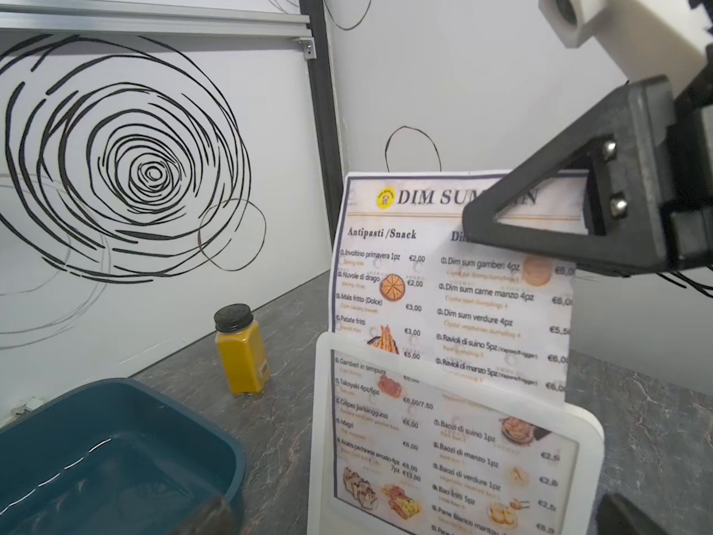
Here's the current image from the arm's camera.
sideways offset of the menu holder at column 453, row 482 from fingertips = Right: 2.2 cm
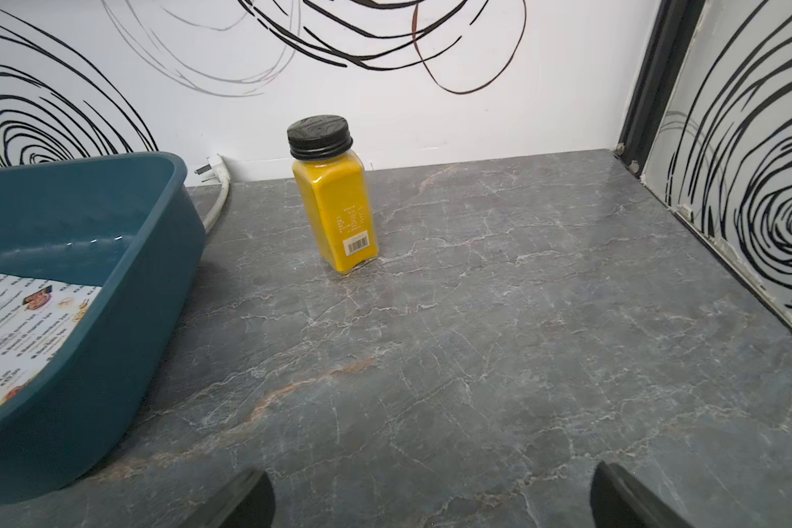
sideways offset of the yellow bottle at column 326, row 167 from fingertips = Left: 7.4 cm
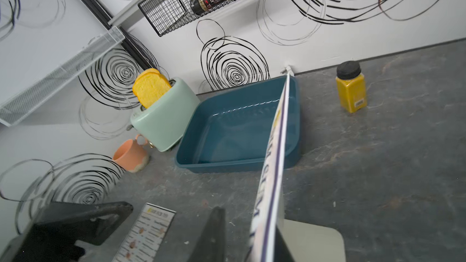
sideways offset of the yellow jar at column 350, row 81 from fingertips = Right: 22.4 cm
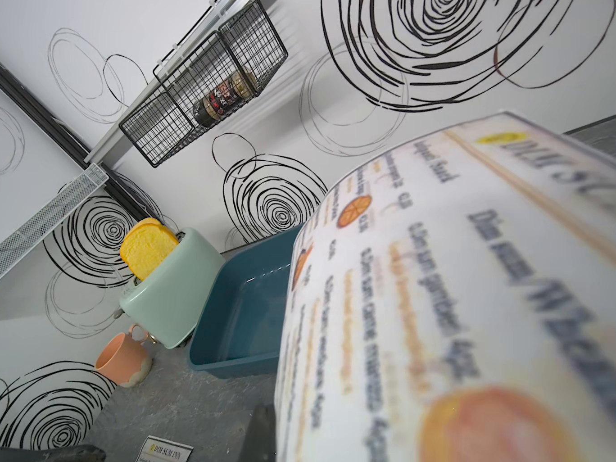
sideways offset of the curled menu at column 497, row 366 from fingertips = Right: 3.9 cm
